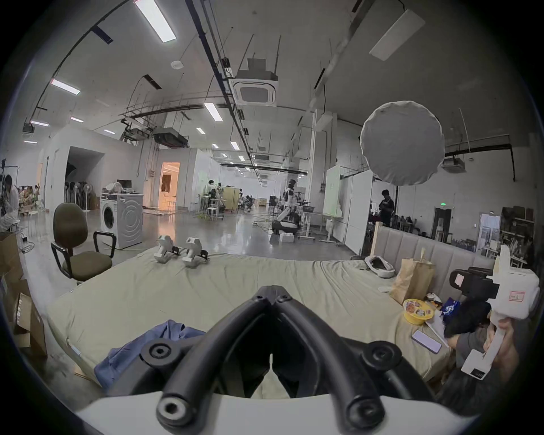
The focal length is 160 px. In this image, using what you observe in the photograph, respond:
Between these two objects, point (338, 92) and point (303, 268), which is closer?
point (303, 268)

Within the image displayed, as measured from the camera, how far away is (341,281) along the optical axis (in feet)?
3.04

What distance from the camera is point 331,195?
14.427 ft

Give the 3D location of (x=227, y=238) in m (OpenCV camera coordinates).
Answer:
(-1.035, 0.464, 3.650)

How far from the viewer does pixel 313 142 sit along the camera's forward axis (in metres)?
6.01

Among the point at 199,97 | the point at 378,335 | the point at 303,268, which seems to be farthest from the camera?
the point at 199,97

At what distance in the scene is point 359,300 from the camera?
701mm

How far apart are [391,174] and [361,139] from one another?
0.45 meters

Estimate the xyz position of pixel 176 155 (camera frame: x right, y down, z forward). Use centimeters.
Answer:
(-436.8, -290.4, 621.5)

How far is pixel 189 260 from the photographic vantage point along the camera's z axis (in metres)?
0.89

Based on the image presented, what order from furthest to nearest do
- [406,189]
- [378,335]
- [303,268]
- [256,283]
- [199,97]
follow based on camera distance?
[406,189], [199,97], [303,268], [256,283], [378,335]

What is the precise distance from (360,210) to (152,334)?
3578mm

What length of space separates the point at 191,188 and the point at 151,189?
2.09 m

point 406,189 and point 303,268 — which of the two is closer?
point 303,268

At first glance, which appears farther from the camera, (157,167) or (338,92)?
(157,167)

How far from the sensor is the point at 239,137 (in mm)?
7063

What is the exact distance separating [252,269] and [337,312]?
595mm

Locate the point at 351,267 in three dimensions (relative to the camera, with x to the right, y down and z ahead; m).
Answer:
(0.642, 0.398, 1.169)

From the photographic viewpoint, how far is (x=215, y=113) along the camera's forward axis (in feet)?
12.95

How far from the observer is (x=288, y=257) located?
276.5 centimetres

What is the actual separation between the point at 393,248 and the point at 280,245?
2.52m

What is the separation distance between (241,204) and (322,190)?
359.2cm

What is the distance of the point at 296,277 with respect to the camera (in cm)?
97.0
